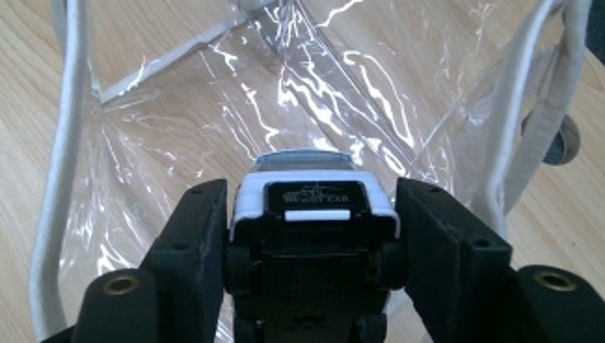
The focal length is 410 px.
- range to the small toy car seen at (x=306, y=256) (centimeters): 9.0
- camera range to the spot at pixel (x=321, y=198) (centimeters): 9.7
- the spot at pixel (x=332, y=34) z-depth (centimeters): 32.6
